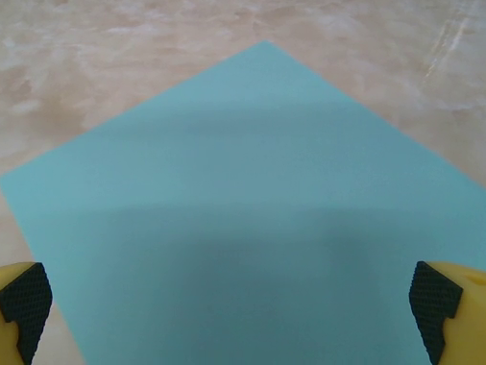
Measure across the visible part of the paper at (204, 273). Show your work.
Physical size ≈ 20.1 cm
Edges: (77, 340), (435, 155)
Size in pixels = sqrt((435 - 77)^2 + (340 - 155)^2) = 403 px
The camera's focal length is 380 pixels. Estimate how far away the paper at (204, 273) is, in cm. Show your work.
Depth = focal length * physical size / size in pixels = 380 * 20.1 / 403 = 19.0 cm
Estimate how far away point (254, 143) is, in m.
0.219
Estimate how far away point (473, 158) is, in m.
0.211
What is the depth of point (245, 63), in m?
0.267
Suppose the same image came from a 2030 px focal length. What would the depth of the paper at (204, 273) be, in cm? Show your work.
Depth = focal length * physical size / size in pixels = 2030 * 20.1 / 403 = 101.2 cm
